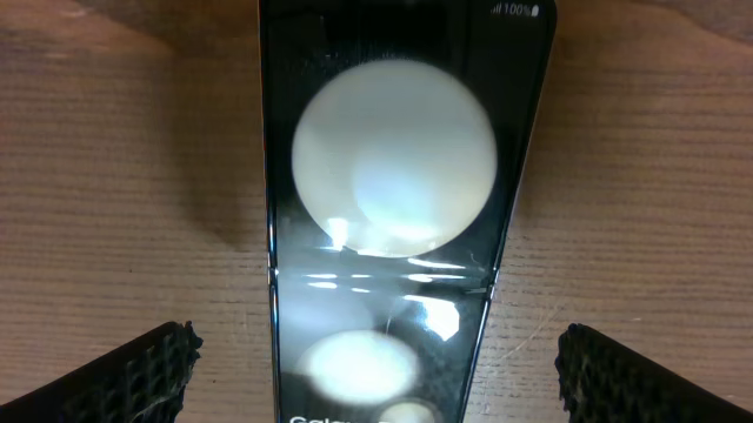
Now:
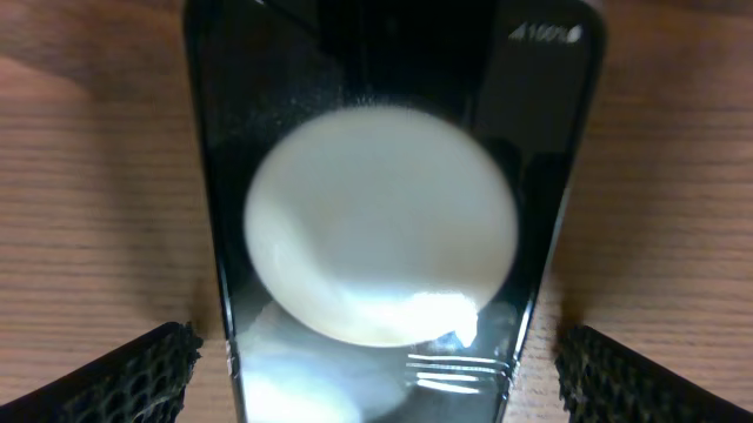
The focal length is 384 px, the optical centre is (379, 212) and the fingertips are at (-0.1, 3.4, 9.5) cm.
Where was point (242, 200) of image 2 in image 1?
[293, 132]
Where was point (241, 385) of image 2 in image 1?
[277, 295]
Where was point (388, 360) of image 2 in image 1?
[398, 271]
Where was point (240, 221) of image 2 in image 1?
[288, 150]
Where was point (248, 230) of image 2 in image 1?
[294, 158]
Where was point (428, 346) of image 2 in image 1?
[429, 256]
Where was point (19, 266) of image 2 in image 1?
[97, 194]
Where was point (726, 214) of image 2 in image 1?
[649, 153]
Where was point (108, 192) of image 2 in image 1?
[179, 132]
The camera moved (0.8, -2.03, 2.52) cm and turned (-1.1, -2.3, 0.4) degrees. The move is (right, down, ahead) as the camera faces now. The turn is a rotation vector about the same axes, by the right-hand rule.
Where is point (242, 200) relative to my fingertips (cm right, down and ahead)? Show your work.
Match in image 1: (293, 132)
Lens distortion: small
Corrected for the turn = (293, 132) rotated by (1.1, 2.3, -0.4) degrees = (308, 126)
Shift in y = 126 − 200 = -74 px
Pixels from centre = 126 − 212 = -86 px
Depth = (focal length × move down − pixels from centre × move ahead) / shift = (384 × (-2.03) − (-86) × 2.52) / (-74) = (-779.52 − (-216.72)) / (-74) = -562.8 / (-74) = 7.6 cm
Right of the camera = (x − centre x) × depth / focal length = (242 − 379) × 7.6 / 384 = -2.7 cm
Down from the camera = (y − centre y) × depth / focal length = (200 − 212) × 7.6 / 384 = -0.2 cm
From the fingertips = (right, down, depth) − fingertips = (-2.7, -0.2, 7.6) − (-0.1, 3.4, 9.5) = (-2.6, -3.6, -1.9) cm
Between the fingers? no
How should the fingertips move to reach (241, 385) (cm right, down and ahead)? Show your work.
Match in image 1: (277, 295)
Lens distortion: small
Corrected for the turn = (277, 295) rotated by (1.1, 2.3, -0.4) degrees = (294, 287)
Shift in y = 287 − 385 = -98 px
Pixels from centre = 287 − 212 = 75 px
Depth = (focal length × move down − pixels from centre × move ahead) / shift = (384 × (-2.03) − 75 × 2.52) / (-98) = (-779.52 − 189) / (-98) = -968.52 / (-98) = 9.9 cm
Right of the camera = (x − centre x) × depth / focal length = (241 − 379) × 9.9 / 384 = -3.6 cm
Down from the camera = (y − centre y) × depth / focal length = (385 − 212) × 9.9 / 384 = 4.5 cm
From the fingertips = (right, down, depth) − fingertips = (-3.6, 4.5, 9.9) − (-0.1, 3.4, 9.5) = (-3.5, 1.1, 0.4) cm
Between the fingers? maybe
